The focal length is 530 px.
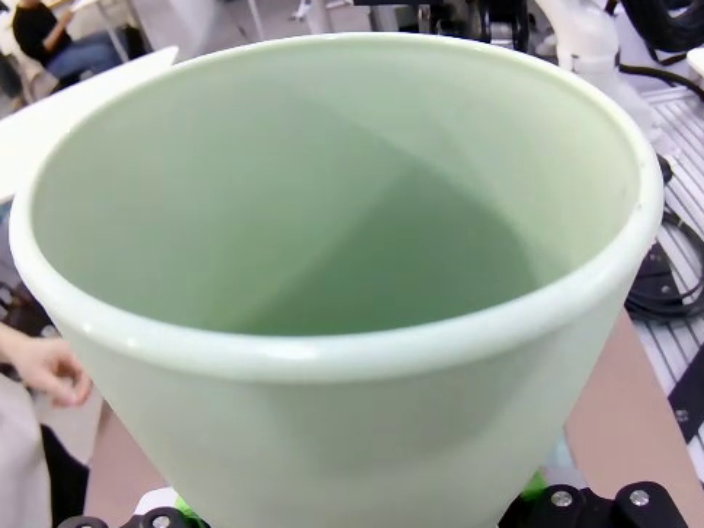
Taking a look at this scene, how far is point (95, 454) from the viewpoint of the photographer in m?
0.513

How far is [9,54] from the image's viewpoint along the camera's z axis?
413.7 cm

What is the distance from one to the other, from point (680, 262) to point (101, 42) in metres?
3.680

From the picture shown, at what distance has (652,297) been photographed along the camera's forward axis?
65.0cm

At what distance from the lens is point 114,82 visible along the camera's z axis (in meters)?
1.380

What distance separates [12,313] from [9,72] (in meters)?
3.803

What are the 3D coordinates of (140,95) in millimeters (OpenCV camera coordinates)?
(-40, -32, 92)

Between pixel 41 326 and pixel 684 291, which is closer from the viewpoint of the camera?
pixel 684 291

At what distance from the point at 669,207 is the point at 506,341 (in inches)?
35.09

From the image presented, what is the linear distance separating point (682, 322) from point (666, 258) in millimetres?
107

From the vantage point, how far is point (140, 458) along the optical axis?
0.502 m

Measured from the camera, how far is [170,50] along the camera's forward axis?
144.7cm

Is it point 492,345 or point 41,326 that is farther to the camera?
point 41,326

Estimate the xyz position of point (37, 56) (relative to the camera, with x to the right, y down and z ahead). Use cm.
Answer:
(-215.9, -143.7, 300.1)

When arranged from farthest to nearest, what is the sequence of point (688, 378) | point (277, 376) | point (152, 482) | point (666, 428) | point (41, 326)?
point (41, 326)
point (688, 378)
point (152, 482)
point (666, 428)
point (277, 376)

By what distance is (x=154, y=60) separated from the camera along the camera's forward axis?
1410mm

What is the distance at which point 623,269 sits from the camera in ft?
0.174
